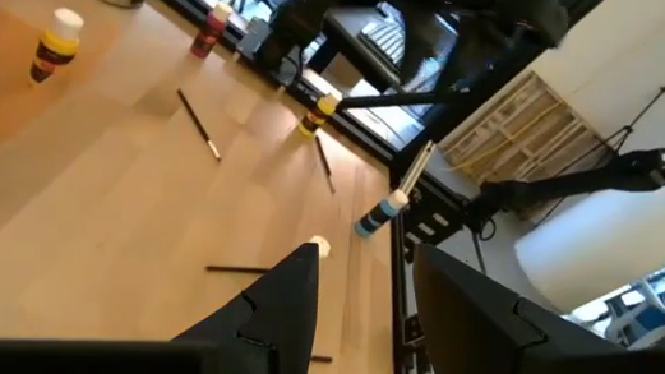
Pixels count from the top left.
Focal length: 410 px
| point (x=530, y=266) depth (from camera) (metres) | 3.58 |
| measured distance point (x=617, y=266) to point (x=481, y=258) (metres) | 1.12 |
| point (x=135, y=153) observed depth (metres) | 0.50 |
